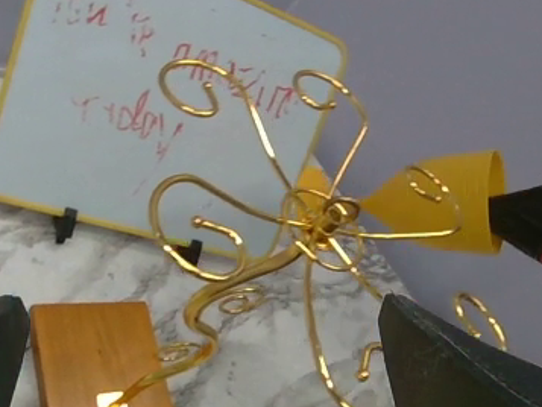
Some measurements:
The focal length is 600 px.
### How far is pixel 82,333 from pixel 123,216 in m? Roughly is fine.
About 0.14 m

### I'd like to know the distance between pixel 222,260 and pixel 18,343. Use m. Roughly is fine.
About 0.59 m

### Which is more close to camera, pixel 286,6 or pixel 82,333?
Pixel 82,333

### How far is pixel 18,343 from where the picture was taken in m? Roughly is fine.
About 0.14 m

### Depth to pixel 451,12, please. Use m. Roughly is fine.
About 0.85 m

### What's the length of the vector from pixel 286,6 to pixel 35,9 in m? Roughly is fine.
About 0.54 m

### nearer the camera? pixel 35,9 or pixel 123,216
Pixel 35,9

